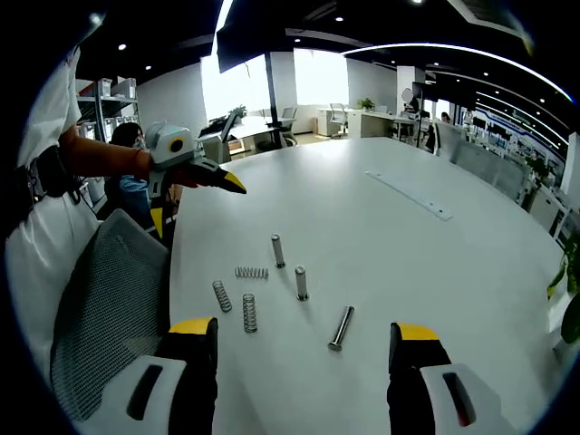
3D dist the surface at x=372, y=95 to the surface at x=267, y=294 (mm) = 5947
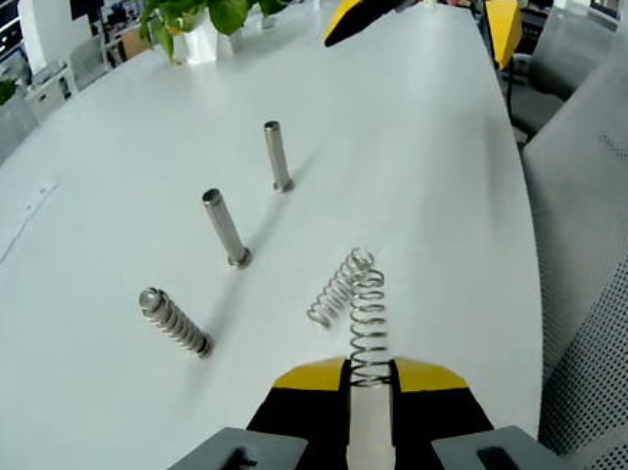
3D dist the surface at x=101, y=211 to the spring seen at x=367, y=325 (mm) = 284
